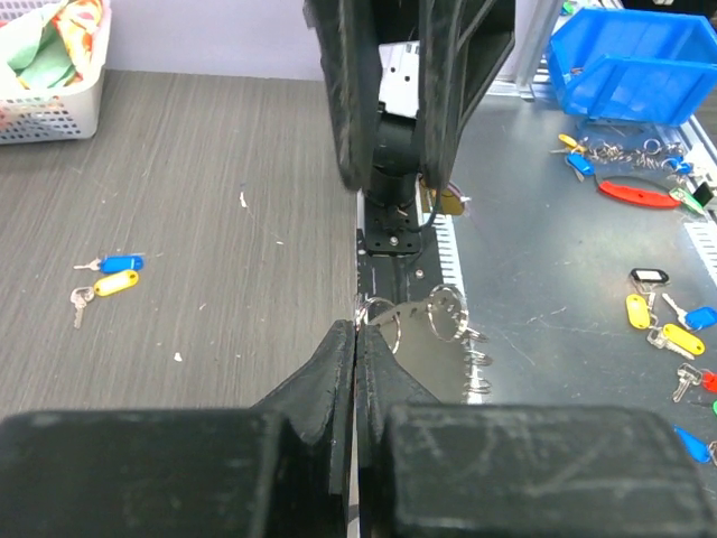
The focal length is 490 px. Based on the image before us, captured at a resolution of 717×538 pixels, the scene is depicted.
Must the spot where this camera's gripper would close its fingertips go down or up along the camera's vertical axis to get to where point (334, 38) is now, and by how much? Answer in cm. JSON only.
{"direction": "up", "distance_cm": 8.2}

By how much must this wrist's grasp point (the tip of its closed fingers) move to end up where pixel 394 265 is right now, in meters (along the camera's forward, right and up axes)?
(0.453, 0.047, 0.024)

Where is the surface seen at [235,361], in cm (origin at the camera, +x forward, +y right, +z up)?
(51.3, -13.0, -9.8)

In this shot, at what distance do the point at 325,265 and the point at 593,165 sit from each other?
44.6 centimetres

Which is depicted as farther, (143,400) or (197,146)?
(197,146)

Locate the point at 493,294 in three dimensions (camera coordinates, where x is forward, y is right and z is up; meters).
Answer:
(0.586, 0.164, -0.031)

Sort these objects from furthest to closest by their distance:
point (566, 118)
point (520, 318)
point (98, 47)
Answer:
point (566, 118)
point (98, 47)
point (520, 318)

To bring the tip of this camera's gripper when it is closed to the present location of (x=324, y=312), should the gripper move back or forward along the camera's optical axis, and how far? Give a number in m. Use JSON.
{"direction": "forward", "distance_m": 0.407}

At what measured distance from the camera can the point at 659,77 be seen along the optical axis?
2.432 ft

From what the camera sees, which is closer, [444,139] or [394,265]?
[444,139]

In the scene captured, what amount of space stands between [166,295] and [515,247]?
43.7 centimetres

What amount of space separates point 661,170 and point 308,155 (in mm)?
540

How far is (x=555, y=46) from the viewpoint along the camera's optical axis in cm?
82.8

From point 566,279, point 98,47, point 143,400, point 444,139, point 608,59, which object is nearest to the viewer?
point 444,139

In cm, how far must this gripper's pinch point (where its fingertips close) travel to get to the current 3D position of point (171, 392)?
40.2

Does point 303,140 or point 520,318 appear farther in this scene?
point 303,140

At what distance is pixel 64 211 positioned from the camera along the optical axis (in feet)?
2.023

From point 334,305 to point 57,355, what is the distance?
0.297m

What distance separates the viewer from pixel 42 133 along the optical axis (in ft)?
2.173

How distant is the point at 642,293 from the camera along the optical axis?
0.600m

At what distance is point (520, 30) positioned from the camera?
0.800 m

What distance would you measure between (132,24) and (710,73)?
902 millimetres

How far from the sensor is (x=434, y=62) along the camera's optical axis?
4.94 inches

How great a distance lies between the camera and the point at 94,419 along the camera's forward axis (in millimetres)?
34

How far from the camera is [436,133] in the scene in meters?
0.129

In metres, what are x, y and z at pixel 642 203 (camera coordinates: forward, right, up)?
(0.692, 0.410, 0.094)

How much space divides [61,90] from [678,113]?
92.1 cm
